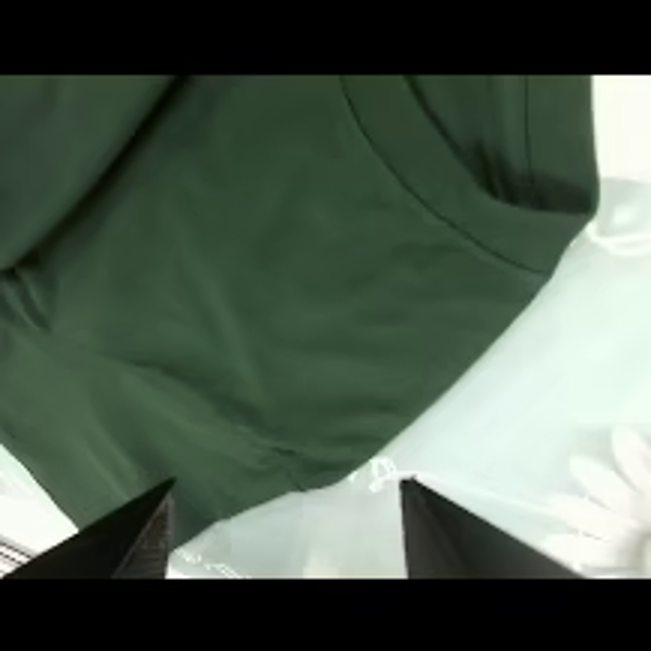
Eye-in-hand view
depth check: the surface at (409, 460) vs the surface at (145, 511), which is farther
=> the surface at (409, 460)
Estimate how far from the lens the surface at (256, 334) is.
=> 0.327 m
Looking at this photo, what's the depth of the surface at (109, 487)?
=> 0.432 m
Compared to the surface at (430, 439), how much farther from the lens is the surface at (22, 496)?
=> 0.189 m
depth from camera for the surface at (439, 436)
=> 0.307 m
